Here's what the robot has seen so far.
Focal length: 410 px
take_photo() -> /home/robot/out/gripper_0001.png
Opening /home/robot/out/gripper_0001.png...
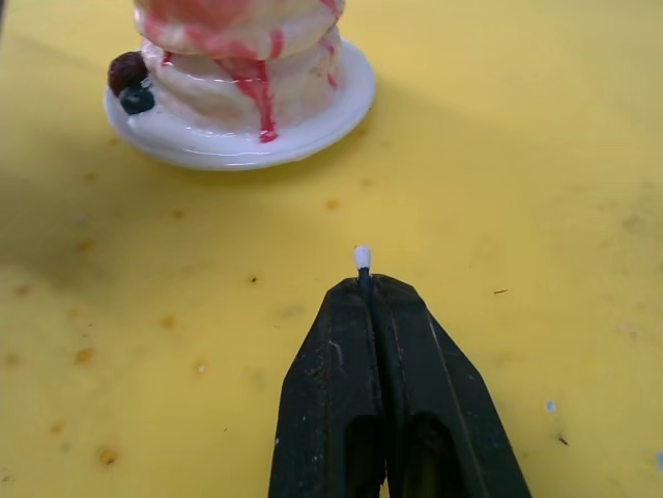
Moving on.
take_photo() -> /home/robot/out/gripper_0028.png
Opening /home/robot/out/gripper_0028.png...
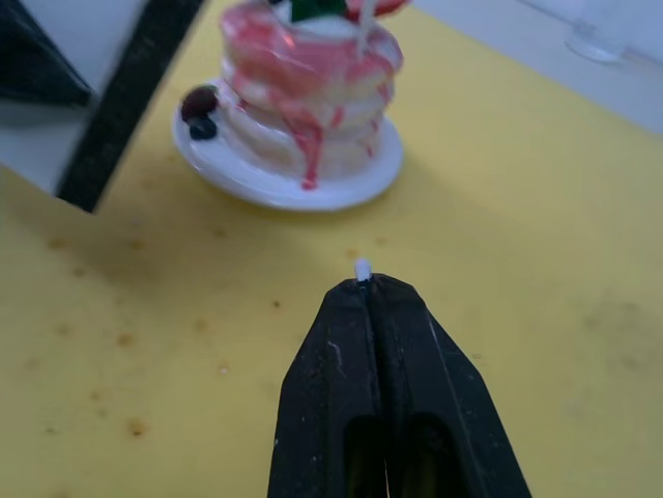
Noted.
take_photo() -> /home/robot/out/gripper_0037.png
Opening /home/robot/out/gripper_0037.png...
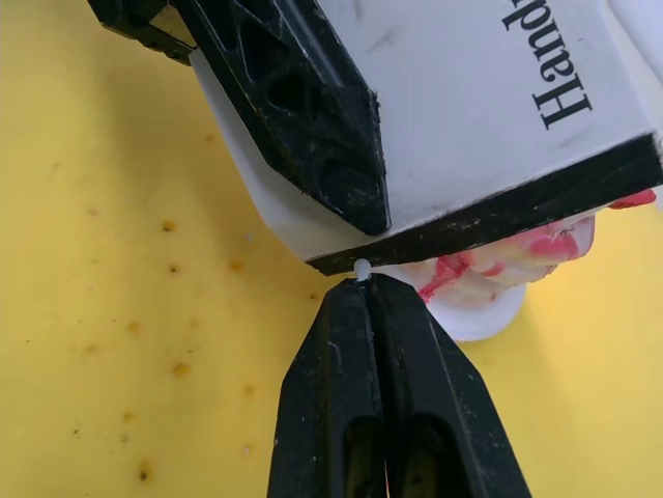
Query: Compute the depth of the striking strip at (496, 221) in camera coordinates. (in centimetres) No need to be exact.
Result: 9 cm
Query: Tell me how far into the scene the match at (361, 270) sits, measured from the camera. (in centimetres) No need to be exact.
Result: 11 cm
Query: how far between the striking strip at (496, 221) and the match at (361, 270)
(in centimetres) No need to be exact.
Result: 4 cm
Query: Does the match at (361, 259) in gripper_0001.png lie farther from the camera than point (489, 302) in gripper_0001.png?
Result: No
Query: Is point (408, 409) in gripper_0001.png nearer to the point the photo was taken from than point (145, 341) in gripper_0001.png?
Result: Yes
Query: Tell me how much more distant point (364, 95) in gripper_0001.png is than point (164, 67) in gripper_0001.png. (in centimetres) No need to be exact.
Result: 3 cm
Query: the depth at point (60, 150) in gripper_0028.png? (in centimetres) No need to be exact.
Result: 11 cm
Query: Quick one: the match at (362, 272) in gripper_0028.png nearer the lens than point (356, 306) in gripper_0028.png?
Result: No
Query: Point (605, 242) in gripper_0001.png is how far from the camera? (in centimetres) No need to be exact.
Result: 15 cm
